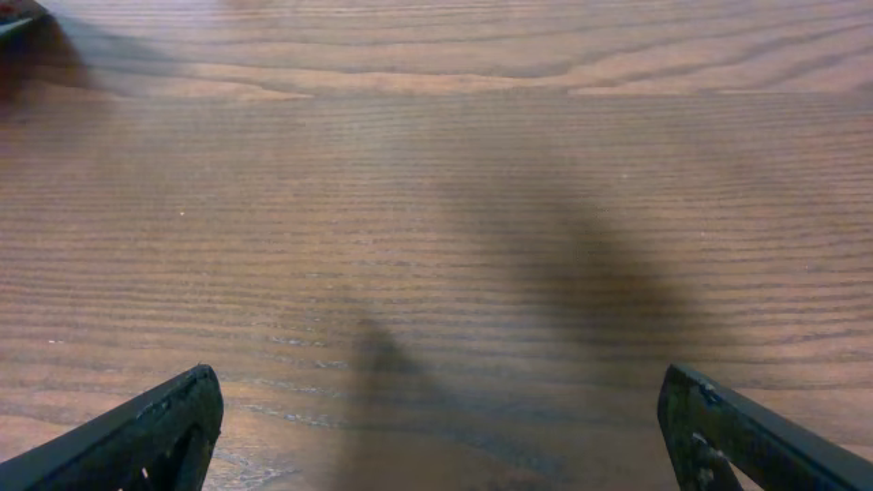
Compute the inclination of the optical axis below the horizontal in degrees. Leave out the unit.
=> 58
